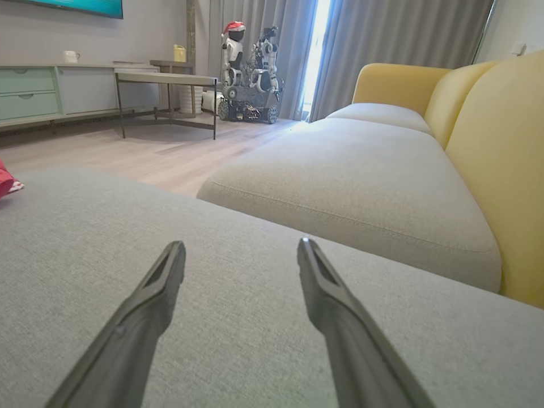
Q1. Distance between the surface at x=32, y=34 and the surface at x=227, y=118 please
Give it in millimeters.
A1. I get 1855 mm.

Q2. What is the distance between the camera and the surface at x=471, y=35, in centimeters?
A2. Its depth is about 285.3 cm.

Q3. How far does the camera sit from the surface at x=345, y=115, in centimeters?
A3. 167.2 cm or so.

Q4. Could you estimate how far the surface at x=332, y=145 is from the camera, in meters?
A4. It's 0.793 m away.

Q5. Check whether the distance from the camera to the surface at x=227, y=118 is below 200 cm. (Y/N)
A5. N.

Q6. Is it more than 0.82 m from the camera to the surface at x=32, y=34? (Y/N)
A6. Y.

